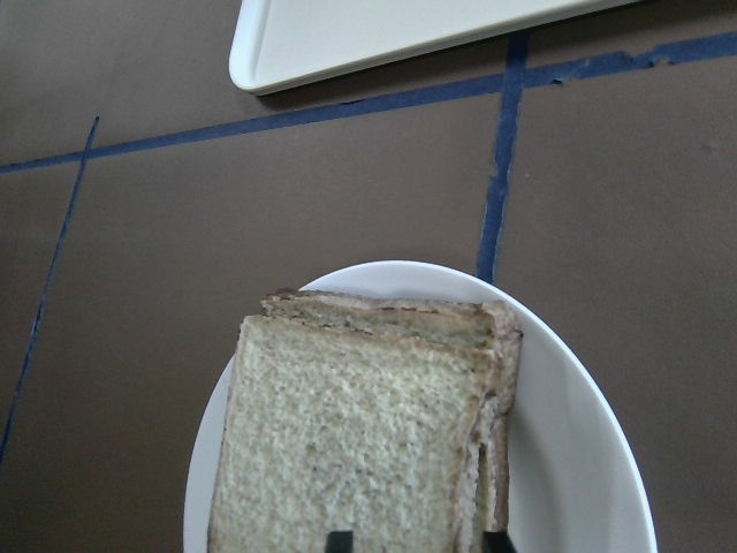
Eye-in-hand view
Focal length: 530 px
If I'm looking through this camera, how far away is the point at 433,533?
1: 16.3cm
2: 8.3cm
1
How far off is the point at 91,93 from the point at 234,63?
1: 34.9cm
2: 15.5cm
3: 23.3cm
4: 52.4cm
3
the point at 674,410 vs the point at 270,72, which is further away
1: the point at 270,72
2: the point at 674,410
1
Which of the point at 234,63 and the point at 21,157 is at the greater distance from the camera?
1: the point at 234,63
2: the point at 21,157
2
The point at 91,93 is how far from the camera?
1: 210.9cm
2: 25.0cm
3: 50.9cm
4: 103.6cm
3
